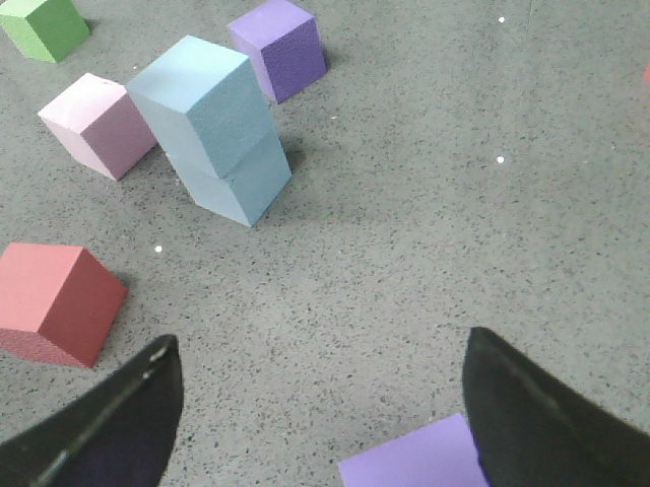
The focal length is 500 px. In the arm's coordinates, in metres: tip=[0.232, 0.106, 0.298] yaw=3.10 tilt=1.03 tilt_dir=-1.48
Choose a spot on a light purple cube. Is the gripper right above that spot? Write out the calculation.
Light purple cube: at (437, 456)
Going straight down, the gripper lands at: (404, 484)
Offset right in the picture ≈ 0.016 m
Offset up in the picture ≈ 0.010 m
Picture right, in the arm's axes = (cos(yaw), sin(yaw)) = (cos(3.10), sin(3.10)) = (-0.999, 0.042)
Picture up, in the arm's axes = (-sin(yaw), cos(yaw)) = (-0.042, -0.999)
Move = offset right * picture right + offset up * picture up = 0.016 * (-0.999, 0.042) + 0.010 * (-0.042, -0.999) = (-0.016, -0.009) m
Goal = tip + move = (0.232, 0.106) + (-0.016, -0.009) = (0.216, 0.097) m
Length of the move = sqrt((-0.016)^2 + (-0.009)^2) = 0.018 m
Lined up (within 0.02 m)? 0.018 < 0.02, so yes
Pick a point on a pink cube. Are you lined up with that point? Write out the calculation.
Pink cube: at (93, 117)
Going straight down, the gripper lands at: (404, 484)
Offset right in the picture ≈ -0.220 m
Offset up in the picture ≈ 0.283 m
Picture right, in the arm's axes = (cos(yaw), sin(yaw)) = (cos(3.10), sin(3.10)) = (-0.999, 0.042)
Picture up, in the arm's axes = (-sin(yaw), cos(yaw)) = (-0.042, -0.999)
Move = offset right * picture right + offset up * picture up = -0.220 * (-0.999, 0.042) + 0.283 * (-0.042, -0.999) = (0.208, -0.292) m
Goal = tip + move = (0.232, 0.106) + (0.208, -0.292) = (0.440, -0.186) m
Length of the move = sqrt(0.208^2 + (-0.292)^2) = 0.359 m
Lined up (within 0.02 m)? 0.359 >= 0.02, so no
